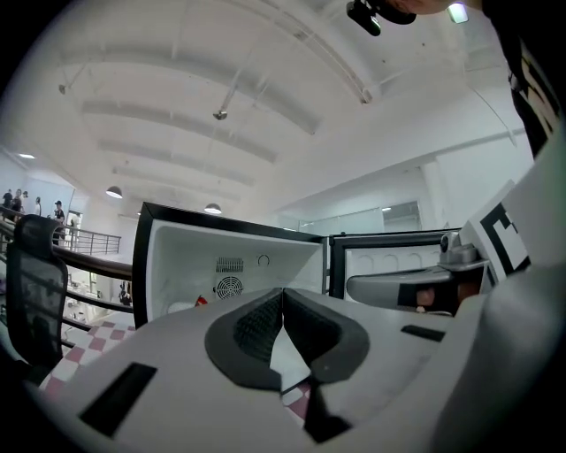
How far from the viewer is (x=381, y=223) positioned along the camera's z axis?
9.110 feet

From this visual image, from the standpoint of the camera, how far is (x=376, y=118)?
1422 mm

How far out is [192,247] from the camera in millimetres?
333

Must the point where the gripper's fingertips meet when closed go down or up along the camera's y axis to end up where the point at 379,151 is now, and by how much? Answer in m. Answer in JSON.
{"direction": "up", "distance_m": 1.042}

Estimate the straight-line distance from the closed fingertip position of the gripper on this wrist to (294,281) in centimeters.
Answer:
33.3

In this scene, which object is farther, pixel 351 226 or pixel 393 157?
pixel 351 226

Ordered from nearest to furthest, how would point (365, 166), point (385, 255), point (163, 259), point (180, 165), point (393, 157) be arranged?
point (163, 259), point (385, 255), point (393, 157), point (365, 166), point (180, 165)

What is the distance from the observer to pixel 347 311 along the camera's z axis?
0.065 m

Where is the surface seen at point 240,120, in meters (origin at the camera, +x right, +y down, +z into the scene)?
(-0.826, -2.028, 2.134)

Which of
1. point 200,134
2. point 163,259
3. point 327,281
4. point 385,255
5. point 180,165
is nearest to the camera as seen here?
point 163,259

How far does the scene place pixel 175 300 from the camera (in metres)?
0.269

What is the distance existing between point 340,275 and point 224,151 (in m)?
3.475

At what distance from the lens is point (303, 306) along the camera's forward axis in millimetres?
81

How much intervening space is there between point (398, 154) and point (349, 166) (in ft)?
2.313

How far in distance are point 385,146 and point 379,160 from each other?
21.9 centimetres

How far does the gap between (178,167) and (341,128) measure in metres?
3.911

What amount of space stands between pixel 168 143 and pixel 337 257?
12.440ft

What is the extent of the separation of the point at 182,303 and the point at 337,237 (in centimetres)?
45.2

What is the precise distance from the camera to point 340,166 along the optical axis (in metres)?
1.924

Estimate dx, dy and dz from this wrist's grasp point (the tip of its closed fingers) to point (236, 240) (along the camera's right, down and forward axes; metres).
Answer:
(-0.099, -0.024, 0.143)

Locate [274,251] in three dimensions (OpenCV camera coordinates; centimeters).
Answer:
(-3.0, 9.7, 48.0)

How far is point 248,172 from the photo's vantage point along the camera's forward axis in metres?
3.639

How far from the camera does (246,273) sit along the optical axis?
1.399 feet

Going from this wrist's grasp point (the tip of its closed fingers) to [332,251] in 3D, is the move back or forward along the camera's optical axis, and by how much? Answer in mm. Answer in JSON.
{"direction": "forward", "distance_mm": 227}

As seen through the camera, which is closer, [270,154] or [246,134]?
[246,134]

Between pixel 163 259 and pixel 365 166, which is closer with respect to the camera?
pixel 163 259

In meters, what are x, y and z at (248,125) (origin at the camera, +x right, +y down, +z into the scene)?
(-0.693, -2.003, 2.258)
